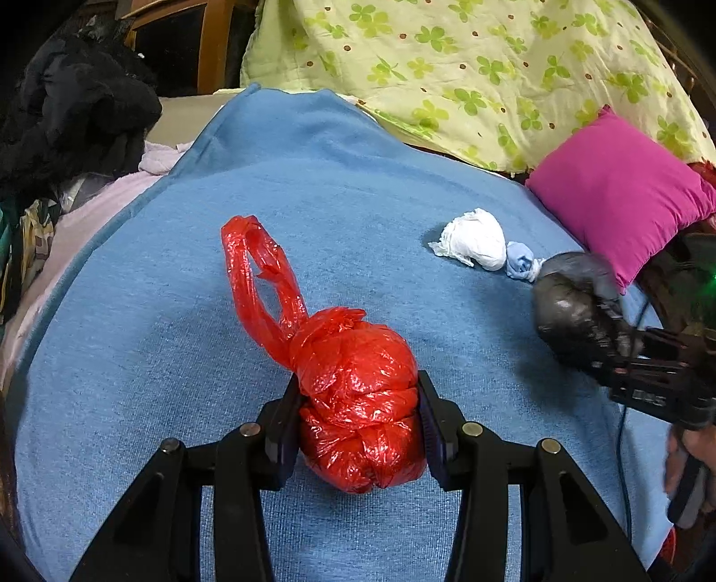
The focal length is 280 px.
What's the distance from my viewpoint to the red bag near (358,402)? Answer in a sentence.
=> That's 8.8 centimetres.
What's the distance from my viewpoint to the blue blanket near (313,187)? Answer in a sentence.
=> That's 29.4 centimetres.
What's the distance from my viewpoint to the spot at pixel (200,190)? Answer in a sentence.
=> That's 26.0 centimetres.
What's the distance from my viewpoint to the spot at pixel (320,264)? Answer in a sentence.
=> That's 20.9 centimetres.
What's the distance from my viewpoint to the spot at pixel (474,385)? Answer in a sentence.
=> That's 16.3 centimetres.
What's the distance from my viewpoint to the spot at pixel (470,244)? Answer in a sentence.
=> That's 22.0 centimetres.
